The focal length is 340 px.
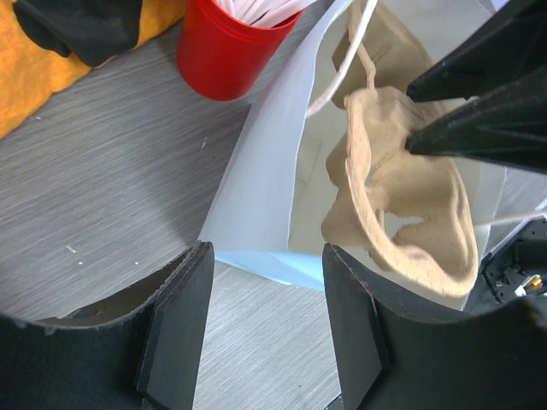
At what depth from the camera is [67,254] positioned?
351 mm

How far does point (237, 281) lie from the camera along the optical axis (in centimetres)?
41.4

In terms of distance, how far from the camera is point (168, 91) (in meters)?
0.41

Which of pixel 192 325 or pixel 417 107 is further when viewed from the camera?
pixel 417 107

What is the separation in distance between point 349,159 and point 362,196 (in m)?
0.02

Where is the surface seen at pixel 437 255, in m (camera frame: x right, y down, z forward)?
(0.093, 0.028, 0.190)

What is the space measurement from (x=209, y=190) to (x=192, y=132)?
7.5 centimetres

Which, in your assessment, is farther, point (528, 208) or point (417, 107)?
point (528, 208)

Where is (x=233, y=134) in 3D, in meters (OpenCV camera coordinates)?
(-0.052, -0.094, 0.435)

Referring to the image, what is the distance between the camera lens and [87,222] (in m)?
0.36

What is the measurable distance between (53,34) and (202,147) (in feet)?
0.60

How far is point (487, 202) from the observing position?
229mm

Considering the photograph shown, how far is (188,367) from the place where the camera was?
4.17 inches

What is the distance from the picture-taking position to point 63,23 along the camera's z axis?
0.29m

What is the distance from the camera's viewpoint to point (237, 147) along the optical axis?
1.351 ft

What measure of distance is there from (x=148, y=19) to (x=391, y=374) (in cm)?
41.7

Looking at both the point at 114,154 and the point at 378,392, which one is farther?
the point at 114,154

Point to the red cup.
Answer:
(226, 51)
